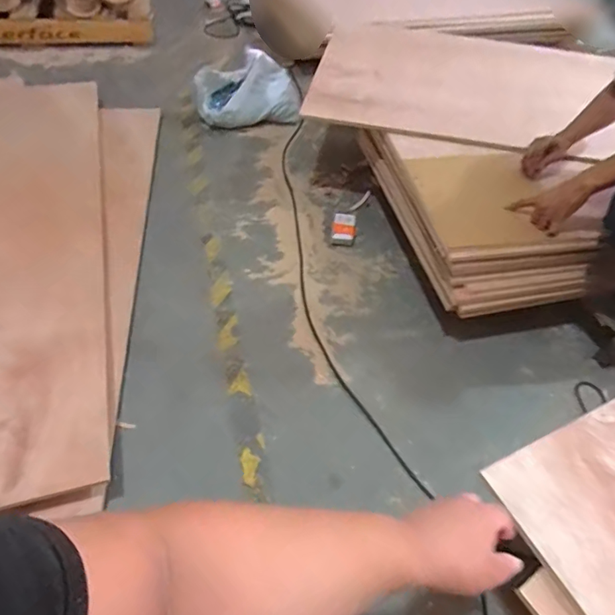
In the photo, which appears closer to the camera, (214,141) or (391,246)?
(391,246)

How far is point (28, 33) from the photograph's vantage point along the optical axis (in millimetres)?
2016

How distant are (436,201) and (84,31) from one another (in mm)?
1962

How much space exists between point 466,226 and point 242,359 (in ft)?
2.098

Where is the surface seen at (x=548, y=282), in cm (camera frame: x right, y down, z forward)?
(58.0, -6.0, 111.9)

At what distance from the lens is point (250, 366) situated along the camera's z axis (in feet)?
3.663

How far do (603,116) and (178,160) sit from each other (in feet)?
4.294

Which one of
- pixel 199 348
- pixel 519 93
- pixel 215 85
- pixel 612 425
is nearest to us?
pixel 612 425

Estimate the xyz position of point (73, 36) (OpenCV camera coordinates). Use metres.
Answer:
(-1.086, -1.255, 2.152)

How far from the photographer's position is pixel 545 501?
58.6 cm

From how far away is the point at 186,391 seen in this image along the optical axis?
1070 mm

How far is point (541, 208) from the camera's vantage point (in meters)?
1.057

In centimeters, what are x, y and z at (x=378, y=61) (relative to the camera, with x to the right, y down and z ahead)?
(26.0, -89.5, 169.2)

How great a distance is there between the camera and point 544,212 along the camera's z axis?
3.470 feet

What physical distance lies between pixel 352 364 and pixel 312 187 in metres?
0.717

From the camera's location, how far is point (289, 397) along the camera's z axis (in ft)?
3.507

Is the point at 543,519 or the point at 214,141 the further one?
the point at 214,141

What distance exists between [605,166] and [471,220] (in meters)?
0.294

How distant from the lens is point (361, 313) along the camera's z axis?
4.155ft

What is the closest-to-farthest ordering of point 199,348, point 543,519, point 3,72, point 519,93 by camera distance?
point 543,519
point 199,348
point 519,93
point 3,72

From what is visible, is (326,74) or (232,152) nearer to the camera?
(326,74)

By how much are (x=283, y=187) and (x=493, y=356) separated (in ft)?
2.851

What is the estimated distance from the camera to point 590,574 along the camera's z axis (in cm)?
53.5
